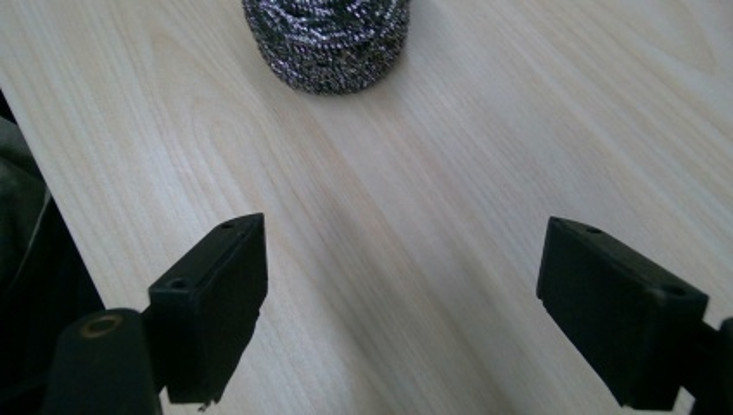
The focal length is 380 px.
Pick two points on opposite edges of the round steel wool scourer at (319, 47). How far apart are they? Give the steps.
Physical size ≈ 4.9 cm
Edges: (260, 47), (401, 47)
Size in the image = 401 - 260 = 141 px
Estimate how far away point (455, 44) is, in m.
0.148
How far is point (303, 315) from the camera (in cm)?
13.4
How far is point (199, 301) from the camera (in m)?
0.063
